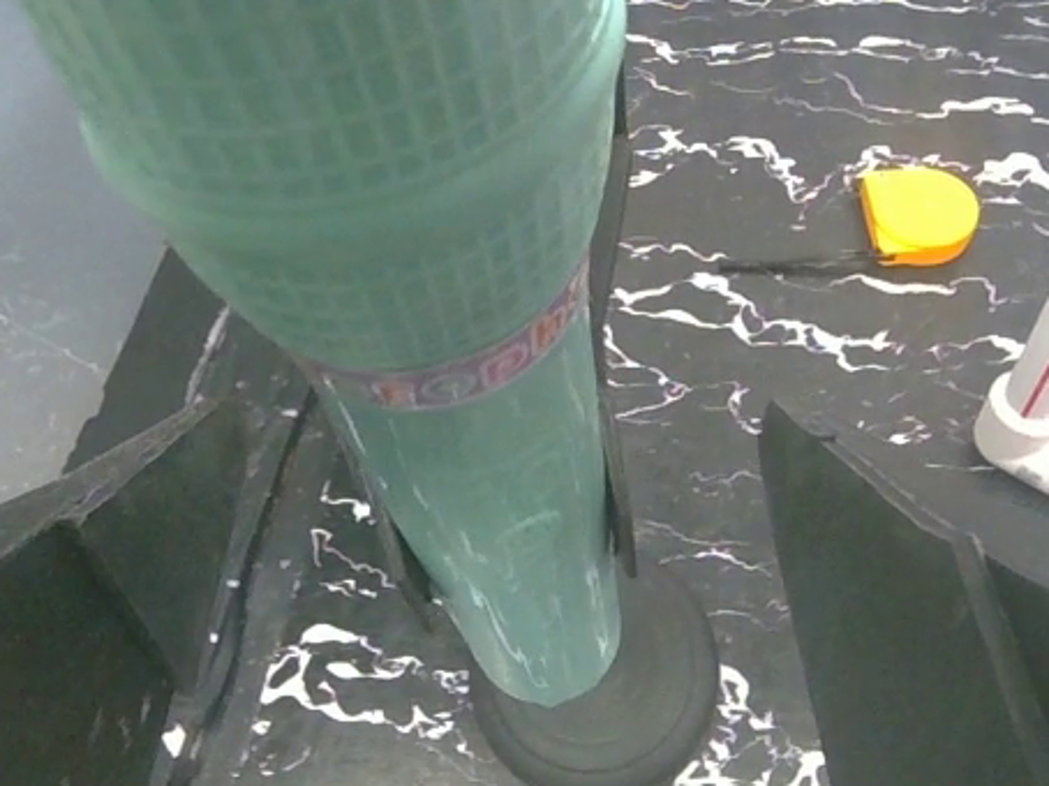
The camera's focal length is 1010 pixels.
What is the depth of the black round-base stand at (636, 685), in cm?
43.6
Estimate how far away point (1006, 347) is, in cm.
51.3
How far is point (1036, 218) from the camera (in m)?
0.56
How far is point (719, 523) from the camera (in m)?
0.48
